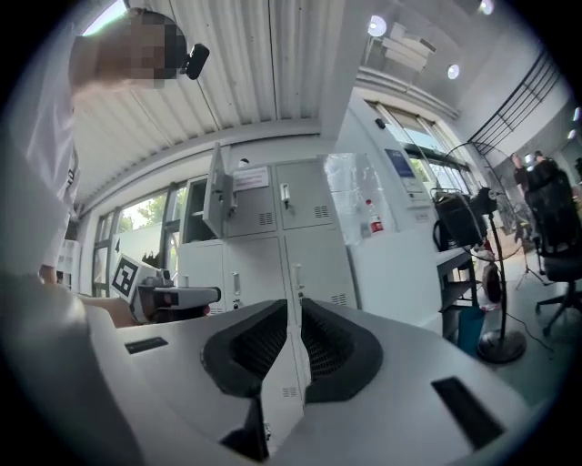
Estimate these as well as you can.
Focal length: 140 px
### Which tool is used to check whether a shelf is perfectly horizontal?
A spirit level

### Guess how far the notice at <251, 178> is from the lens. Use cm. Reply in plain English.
The image puts the notice at <251, 178> at a depth of 77.0 cm.

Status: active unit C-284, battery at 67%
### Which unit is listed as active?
C-284

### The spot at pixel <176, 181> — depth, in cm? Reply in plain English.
From the lens, the spot at pixel <176, 181> is about 161.3 cm away.

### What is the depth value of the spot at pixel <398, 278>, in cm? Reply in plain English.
In camera coordinates, the spot at pixel <398, 278> has a depth of 55.0 cm.

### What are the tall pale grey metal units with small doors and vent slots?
Lockers

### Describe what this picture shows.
A fisheye view from a gripper shows a room with grey metal lockers, a person at the left holding a device with a black-and-white square marker, and a fan and office chair at the right.

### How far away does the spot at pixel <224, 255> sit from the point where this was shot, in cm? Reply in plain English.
The range from the camera to the spot at pixel <224, 255> is 64.6 cm.

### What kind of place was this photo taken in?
It was taken indoors, in a bright room with windows and a ribbed white ceiling.

